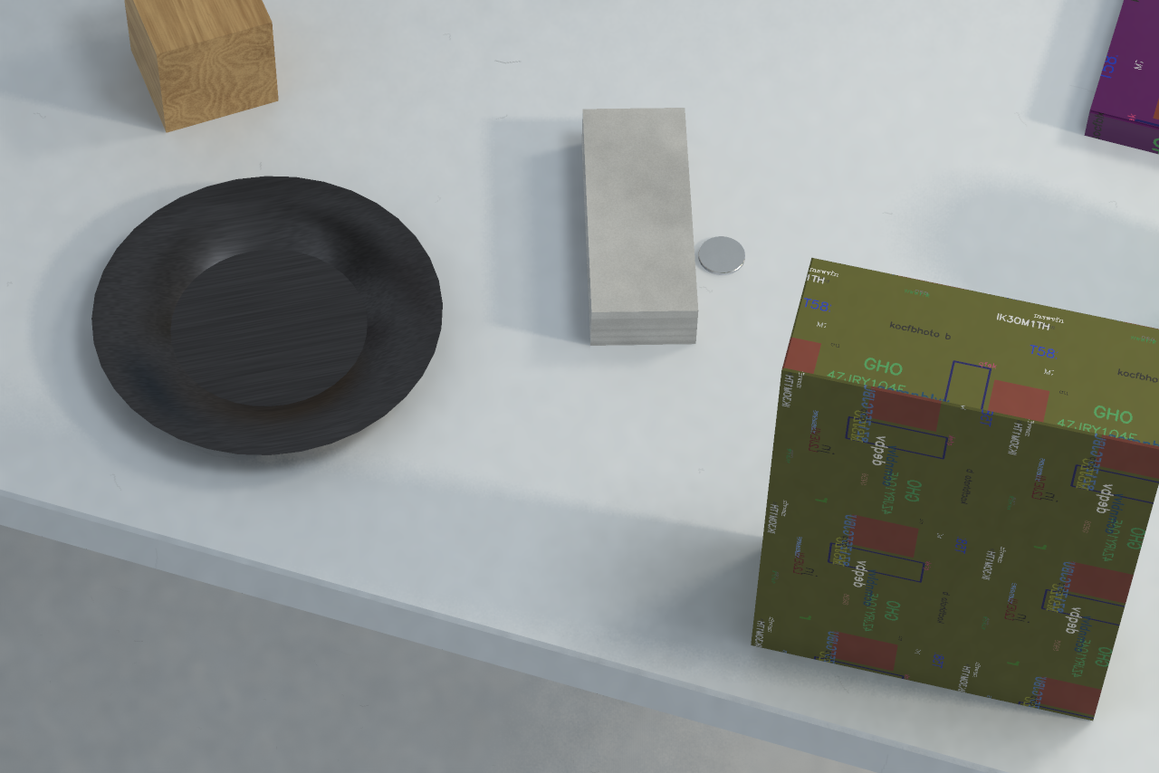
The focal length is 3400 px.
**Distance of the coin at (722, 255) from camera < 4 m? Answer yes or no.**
yes

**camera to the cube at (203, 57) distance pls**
1.66 m

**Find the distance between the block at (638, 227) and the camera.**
1.63 m

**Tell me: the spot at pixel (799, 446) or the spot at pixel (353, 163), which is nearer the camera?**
the spot at pixel (799, 446)

